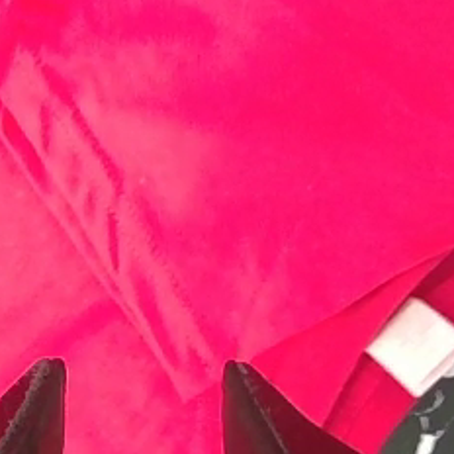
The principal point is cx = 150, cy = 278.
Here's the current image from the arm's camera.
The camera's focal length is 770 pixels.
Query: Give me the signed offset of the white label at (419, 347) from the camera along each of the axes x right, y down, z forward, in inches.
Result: (3.6, 0.9, 10.2)
